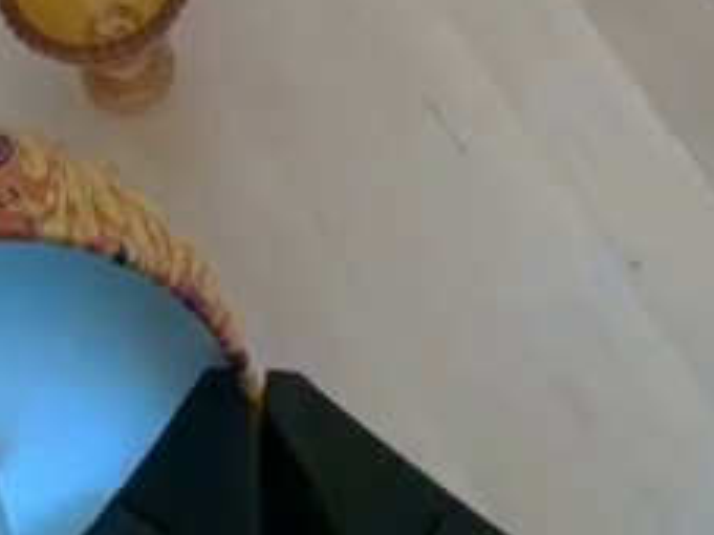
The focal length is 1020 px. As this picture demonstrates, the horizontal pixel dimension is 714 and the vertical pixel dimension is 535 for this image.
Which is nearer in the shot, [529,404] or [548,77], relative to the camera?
[529,404]

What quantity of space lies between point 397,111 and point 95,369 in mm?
327

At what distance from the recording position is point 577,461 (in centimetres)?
39.9

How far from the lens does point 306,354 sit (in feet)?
1.31

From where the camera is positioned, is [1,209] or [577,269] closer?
[1,209]

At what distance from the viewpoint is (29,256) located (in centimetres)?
10.0

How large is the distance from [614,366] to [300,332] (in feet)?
0.39

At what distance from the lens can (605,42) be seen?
1.430ft

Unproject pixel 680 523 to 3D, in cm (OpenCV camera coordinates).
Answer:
(11.4, 9.2, 39.8)

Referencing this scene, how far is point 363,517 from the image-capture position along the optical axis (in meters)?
0.07

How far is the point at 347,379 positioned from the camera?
0.40 m

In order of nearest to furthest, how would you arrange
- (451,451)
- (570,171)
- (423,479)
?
1. (423,479)
2. (451,451)
3. (570,171)

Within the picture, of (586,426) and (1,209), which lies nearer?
(1,209)

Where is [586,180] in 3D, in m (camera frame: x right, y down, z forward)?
(0.087, -0.034, 0.423)

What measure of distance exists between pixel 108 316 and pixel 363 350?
0.30 m

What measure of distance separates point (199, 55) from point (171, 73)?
0.051 ft

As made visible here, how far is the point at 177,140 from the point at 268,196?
45mm

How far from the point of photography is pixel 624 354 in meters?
0.41

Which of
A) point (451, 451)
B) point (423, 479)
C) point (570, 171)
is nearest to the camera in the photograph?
point (423, 479)

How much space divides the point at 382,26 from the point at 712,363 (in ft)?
0.60

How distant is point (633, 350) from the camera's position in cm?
41.0

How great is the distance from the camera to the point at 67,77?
416 mm

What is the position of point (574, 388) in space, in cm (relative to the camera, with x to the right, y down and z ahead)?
(7.9, 4.5, 40.5)
